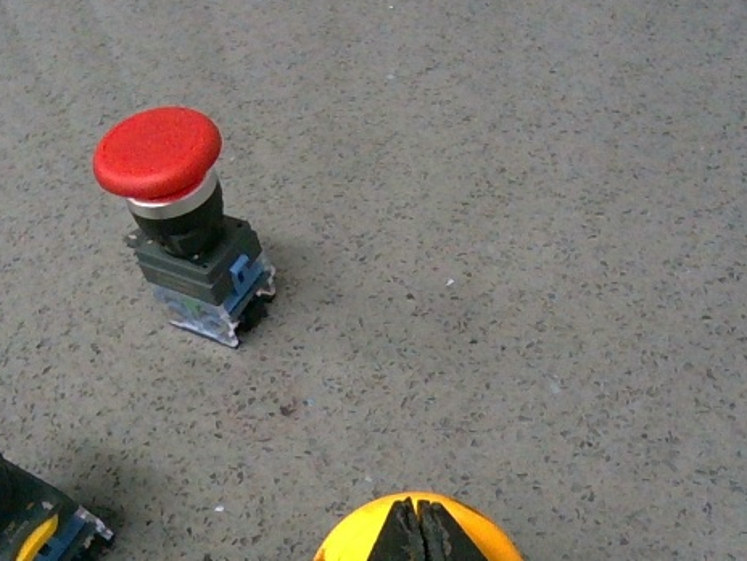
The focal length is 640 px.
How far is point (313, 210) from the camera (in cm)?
27.7
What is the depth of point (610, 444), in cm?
20.0
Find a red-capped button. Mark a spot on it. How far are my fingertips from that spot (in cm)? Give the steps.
Where the fingertips would meet: at (392, 521), depth ~ 10.0 cm
Red-capped button: at (156, 155), depth ~ 18.3 cm
Ahead = object depth - fingertip depth = 18.3 - 10.0 = 8.3 cm
Right of the fingertips ~ -6.1 cm
Down from the fingertips ~ -8.6 cm
Straight-line distance = sqrt(ahead**2 + right**2 + down**2) = sqrt(8.3**2 + (-6.1)**2 + (-8.6)**2) = 13.4 cm
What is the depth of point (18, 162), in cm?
32.0
